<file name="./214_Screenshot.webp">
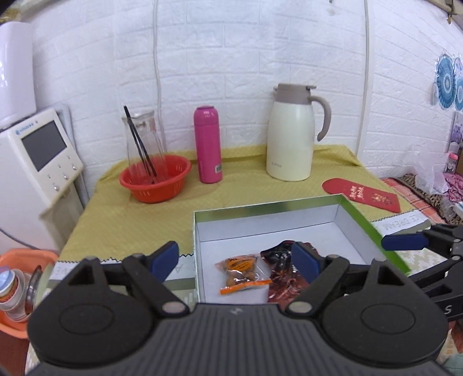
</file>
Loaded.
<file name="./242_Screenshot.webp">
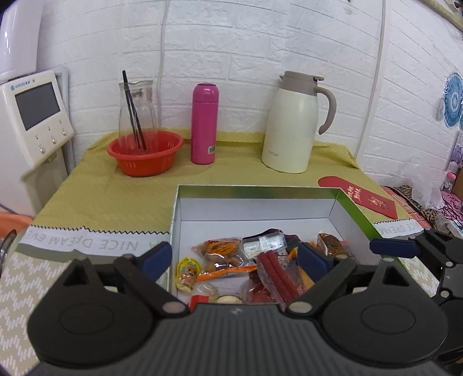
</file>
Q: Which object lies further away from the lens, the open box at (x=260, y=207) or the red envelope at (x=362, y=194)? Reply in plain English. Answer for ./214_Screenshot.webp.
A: Looks like the red envelope.
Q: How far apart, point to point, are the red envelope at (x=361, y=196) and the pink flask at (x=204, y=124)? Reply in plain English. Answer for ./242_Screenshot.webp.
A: About 0.427 m, straight-line.
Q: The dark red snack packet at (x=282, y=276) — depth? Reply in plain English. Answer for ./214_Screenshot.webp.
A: 0.289 m, roughly.
